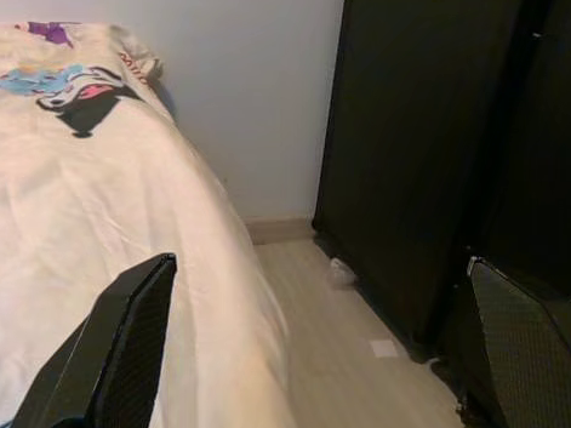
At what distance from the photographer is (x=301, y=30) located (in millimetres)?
1002

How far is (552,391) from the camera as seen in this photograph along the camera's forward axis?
80 mm

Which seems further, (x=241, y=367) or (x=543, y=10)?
(x=543, y=10)

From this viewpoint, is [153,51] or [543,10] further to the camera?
[153,51]

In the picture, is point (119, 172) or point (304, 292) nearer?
point (119, 172)

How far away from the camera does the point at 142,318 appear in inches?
3.40

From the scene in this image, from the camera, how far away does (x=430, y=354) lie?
931mm

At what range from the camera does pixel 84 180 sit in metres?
0.364

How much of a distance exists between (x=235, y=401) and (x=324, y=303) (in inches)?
32.37

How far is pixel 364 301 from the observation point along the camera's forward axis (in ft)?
3.537

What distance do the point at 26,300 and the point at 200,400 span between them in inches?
3.98

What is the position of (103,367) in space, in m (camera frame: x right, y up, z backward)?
(-0.027, -0.023, -0.072)

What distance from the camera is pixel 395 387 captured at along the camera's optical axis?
2.924ft

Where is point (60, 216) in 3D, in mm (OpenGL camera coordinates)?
(-146, -1, -315)

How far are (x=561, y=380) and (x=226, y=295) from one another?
0.233 m

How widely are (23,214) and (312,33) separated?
827 millimetres

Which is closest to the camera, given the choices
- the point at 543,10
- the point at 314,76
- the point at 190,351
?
the point at 190,351

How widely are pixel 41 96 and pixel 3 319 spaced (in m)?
0.424

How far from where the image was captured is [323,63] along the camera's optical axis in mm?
1050

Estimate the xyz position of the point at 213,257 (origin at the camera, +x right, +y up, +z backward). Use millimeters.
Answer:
(-46, -28, -316)

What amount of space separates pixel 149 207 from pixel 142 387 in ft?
0.889

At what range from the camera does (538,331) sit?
84 millimetres

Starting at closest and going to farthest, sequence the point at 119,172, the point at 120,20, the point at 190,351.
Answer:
the point at 190,351 → the point at 119,172 → the point at 120,20
